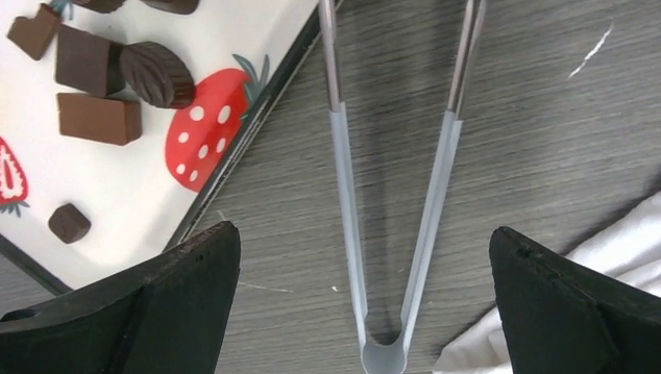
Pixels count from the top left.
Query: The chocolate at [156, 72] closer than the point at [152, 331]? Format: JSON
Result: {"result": false}
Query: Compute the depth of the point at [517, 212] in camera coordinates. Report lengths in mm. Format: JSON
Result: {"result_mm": 197}
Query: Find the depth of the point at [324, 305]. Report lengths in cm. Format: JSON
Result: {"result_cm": 23.9}
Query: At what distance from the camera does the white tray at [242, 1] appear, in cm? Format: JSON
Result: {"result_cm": 20.2}
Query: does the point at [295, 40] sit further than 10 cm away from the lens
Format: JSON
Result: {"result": true}
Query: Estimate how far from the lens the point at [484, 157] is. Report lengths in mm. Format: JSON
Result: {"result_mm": 195}
